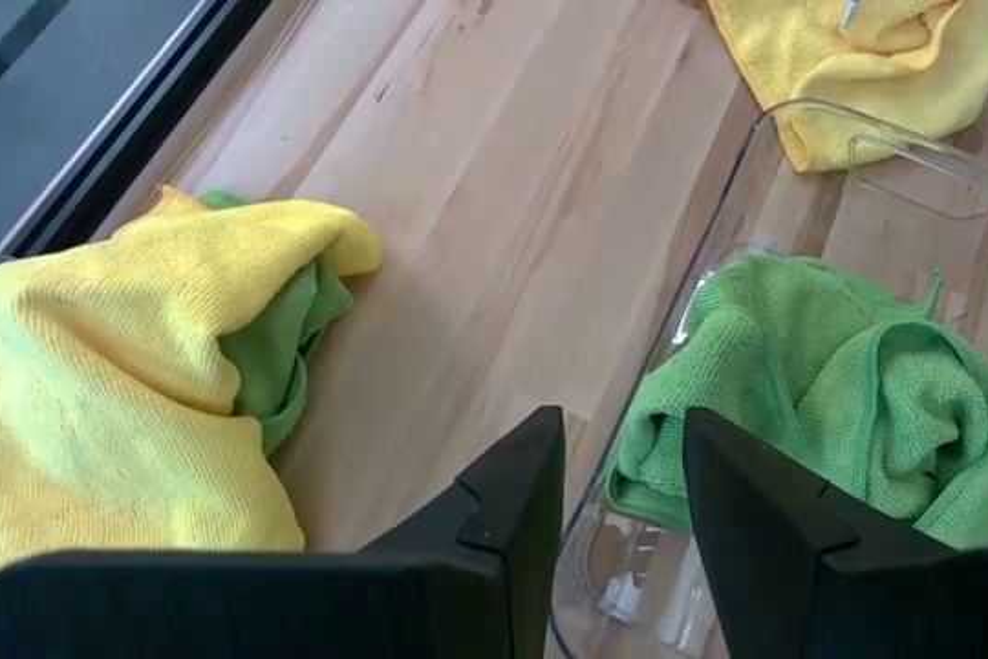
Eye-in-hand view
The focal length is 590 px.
Input: what sideways move puts the gripper in line with the yellow towel located at (x=127, y=467)? [millimetres] Reply in plain English.
Output: Something like 199 mm to the left.
Input: What's the camera depth reading for the green cloth located at (x=815, y=357)? [millimetres] Reply in plain English.
Output: The camera is 271 mm from the green cloth located at (x=815, y=357).
Input: The yellow towel located at (x=127, y=467): how far in front of the fingers, along the direction the hand points? [millimetres] Reply in plain English.
Output: About 115 mm, forward only.
Input: State whether the green cloth located at (x=815, y=357) appears left or right of the gripper. Reply in plain English.
Output: Going by the photo, right.
